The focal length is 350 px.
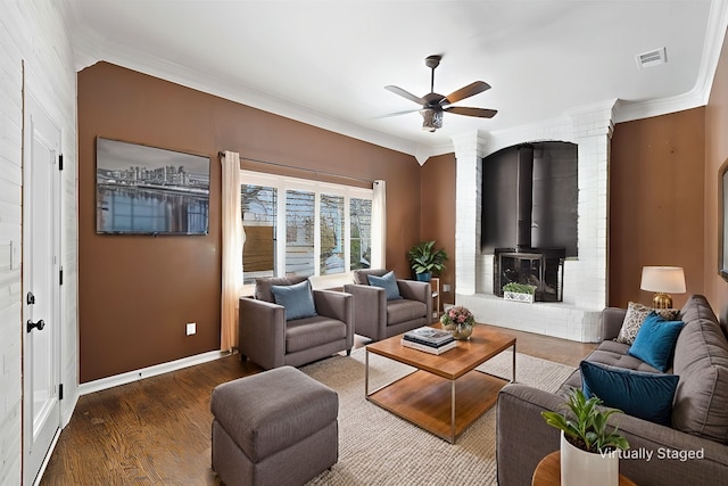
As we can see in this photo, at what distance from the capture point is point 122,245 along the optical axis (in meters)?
3.18

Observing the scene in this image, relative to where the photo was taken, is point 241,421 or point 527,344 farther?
point 527,344

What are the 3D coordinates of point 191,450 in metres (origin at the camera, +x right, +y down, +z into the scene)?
(-1.11, 1.33, 2.23)

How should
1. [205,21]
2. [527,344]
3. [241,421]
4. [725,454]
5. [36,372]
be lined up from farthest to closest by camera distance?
[527,344], [205,21], [36,372], [241,421], [725,454]

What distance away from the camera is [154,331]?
11.0 ft

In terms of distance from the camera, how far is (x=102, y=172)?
120 inches

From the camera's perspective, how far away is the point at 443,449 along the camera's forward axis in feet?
7.34

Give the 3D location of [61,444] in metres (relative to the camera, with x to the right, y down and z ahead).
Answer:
(-1.96, 1.31, 2.26)

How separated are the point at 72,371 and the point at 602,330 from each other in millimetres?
4529

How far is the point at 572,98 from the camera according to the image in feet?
13.9

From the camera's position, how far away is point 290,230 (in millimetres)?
4629

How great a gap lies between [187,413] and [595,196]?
5146 millimetres

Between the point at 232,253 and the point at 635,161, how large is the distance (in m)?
5.16

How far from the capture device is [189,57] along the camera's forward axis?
3324 millimetres

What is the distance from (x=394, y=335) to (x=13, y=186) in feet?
12.4

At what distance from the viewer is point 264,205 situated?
14.3ft

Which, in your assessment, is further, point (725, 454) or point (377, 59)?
point (377, 59)

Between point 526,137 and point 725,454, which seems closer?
point 725,454

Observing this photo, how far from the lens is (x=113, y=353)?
312 centimetres

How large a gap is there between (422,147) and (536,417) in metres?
5.58

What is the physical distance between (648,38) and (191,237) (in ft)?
15.1

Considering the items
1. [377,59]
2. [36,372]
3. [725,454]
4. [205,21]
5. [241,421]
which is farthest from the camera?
[377,59]

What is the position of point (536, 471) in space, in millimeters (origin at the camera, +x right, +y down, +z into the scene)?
(623, 826, 1253)
